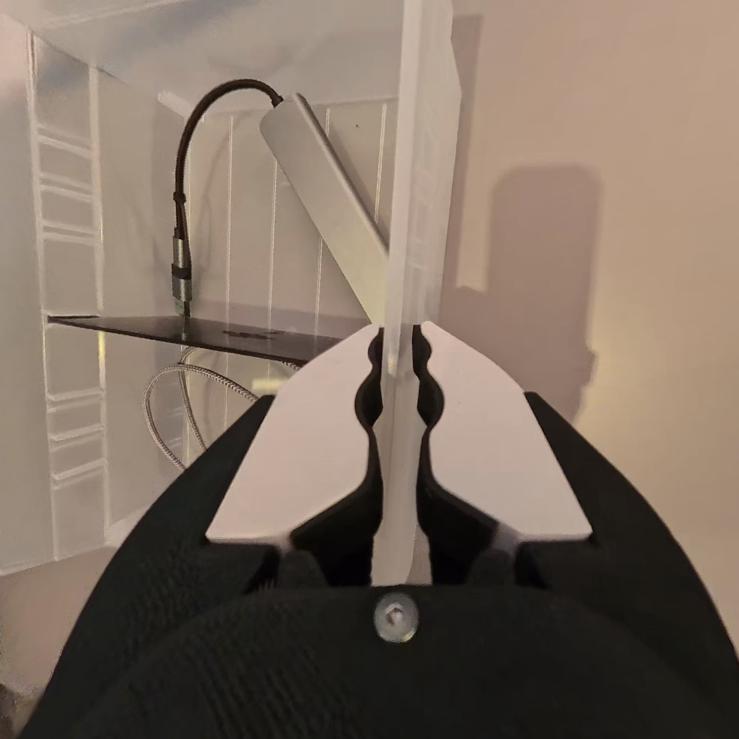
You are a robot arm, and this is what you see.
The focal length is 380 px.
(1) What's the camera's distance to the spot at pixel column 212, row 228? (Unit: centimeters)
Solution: 25.7 centimeters
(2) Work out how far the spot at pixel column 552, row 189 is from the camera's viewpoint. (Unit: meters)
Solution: 0.171 meters
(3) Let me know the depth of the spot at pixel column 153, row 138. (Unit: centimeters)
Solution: 23.9 centimeters
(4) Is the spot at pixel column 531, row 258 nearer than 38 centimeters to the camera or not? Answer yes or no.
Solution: yes
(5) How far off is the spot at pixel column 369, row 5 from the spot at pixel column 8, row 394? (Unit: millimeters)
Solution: 249 millimeters
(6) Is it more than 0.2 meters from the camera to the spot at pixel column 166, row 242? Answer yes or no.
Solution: yes
